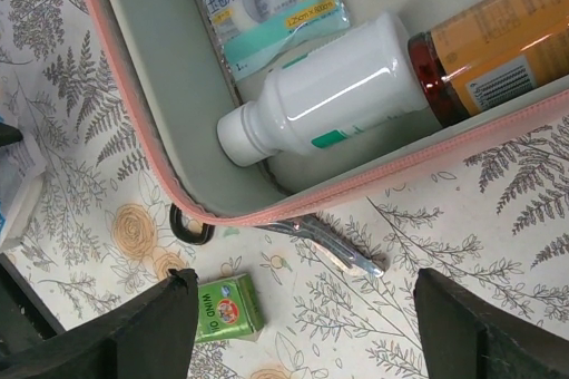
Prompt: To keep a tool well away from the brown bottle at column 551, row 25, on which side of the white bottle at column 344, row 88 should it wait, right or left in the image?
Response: Left

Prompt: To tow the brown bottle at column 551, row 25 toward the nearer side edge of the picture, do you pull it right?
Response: Yes

